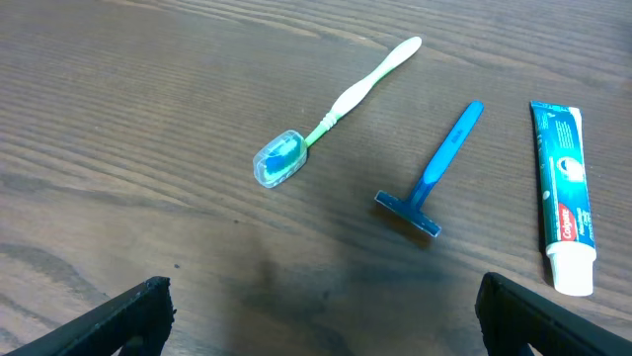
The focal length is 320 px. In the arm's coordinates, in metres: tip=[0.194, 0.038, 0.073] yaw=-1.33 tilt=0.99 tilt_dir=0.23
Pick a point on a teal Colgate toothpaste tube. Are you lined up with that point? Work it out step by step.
Teal Colgate toothpaste tube: pixel (571, 252)
Going straight down, the gripper lands at: (312, 326)
Gap right in the picture: about 0.137 m
Gap up in the picture: about 0.034 m
Picture right, in the arm's axes = (cos(yaw), sin(yaw)) = (cos(-1.33), sin(-1.33)) = (0.238, -0.971)
Picture up, in the arm's axes = (-sin(yaw), cos(yaw)) = (0.971, 0.238)
Move = gap right * picture right + gap up * picture up = 0.137 * (0.238, -0.971) + 0.034 * (0.971, 0.238) = (0.066, -0.125) m
New position = tip + move = (0.194, 0.038) + (0.066, -0.125) = (0.260, -0.087) m
Length of the move = sqrt(0.066^2 + (-0.125)^2) = 0.141 m
Lined up (within 0.02 m)? 0.141 >= 0.02, so no
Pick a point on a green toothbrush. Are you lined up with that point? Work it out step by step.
Green toothbrush: pixel (279, 158)
Going straight down, the gripper lands at: (312, 326)
Gap right in the picture: about -0.022 m
Gap up in the picture: about 0.091 m
Picture right, in the arm's axes = (cos(yaw), sin(yaw)) = (cos(-1.33), sin(-1.33)) = (0.238, -0.971)
Picture up, in the arm's axes = (-sin(yaw), cos(yaw)) = (0.971, 0.238)
Move = gap right * picture right + gap up * picture up = -0.022 * (0.238, -0.971) + 0.091 * (0.971, 0.238) = (0.083, 0.043) m
New position = tip + move = (0.194, 0.038) + (0.083, 0.043) = (0.277, 0.081) m
Length of the move = sqrt(0.083^2 + 0.043^2) = 0.093 m
Lined up (within 0.02 m)? 0.093 >= 0.02, so no
